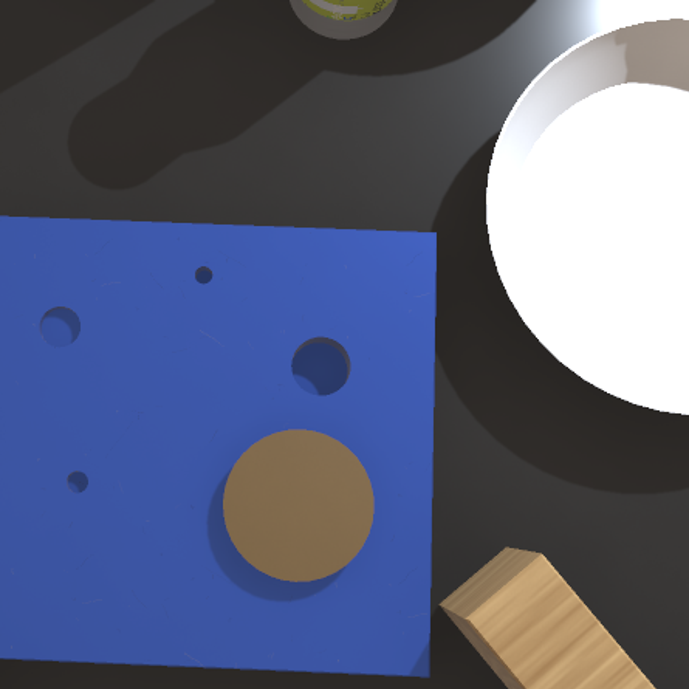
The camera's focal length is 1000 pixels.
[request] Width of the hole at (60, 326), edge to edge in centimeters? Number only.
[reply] 1.4
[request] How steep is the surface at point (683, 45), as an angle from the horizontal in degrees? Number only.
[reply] 59
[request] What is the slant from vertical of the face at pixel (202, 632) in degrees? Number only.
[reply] 90
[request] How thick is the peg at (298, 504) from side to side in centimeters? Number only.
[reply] 5.0
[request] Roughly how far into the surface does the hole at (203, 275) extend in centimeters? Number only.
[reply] 0.6
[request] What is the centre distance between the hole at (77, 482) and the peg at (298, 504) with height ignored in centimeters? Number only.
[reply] 7.5
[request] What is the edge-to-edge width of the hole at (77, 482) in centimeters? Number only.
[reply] 0.7
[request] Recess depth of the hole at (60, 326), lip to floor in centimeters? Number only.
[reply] 0.4
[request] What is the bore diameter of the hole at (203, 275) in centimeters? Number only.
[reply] 0.6
